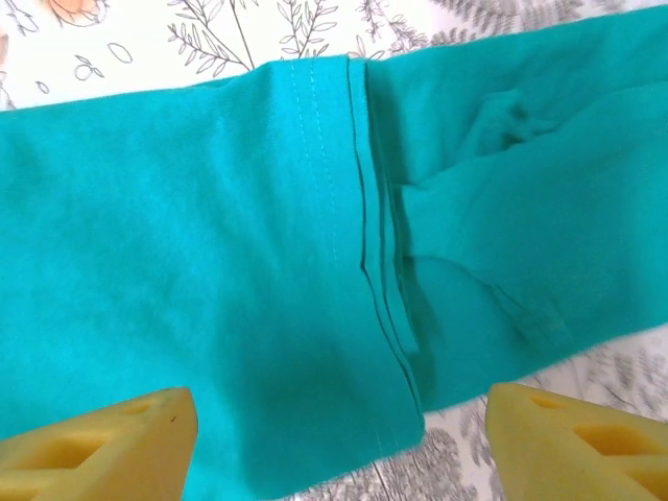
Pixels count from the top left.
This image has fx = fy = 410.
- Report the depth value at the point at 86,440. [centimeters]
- roughly 7.0 cm
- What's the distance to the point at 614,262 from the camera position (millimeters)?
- roughly 191 mm
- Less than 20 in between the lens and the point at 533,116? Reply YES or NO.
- YES
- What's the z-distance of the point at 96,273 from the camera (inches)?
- roughly 4.8 in
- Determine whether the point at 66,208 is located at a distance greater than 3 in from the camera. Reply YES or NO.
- YES
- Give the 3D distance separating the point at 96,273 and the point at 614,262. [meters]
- roughly 0.215 m
